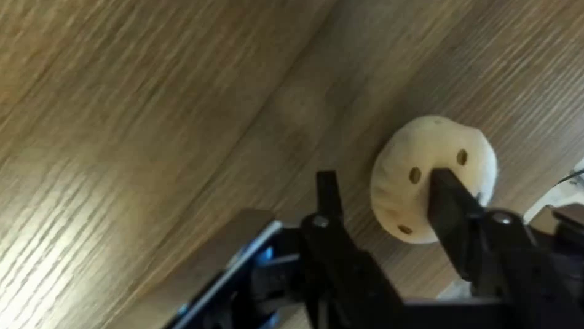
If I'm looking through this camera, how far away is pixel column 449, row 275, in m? ~0.237 meters.
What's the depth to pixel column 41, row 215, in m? ~0.164 meters.
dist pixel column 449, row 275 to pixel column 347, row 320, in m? ~0.173 meters.
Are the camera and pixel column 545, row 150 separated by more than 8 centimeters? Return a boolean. True
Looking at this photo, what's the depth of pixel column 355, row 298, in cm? ~8.8 centimeters.
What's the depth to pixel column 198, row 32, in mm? ~143 millimeters.
